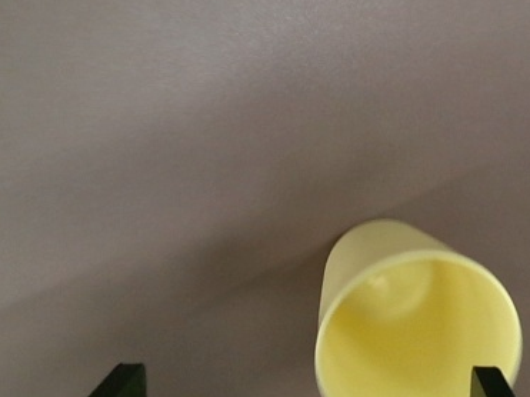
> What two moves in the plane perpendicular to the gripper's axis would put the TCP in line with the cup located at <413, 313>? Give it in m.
Right 0.044 m / down 0.021 m
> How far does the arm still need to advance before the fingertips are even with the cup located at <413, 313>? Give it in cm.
10.9 cm
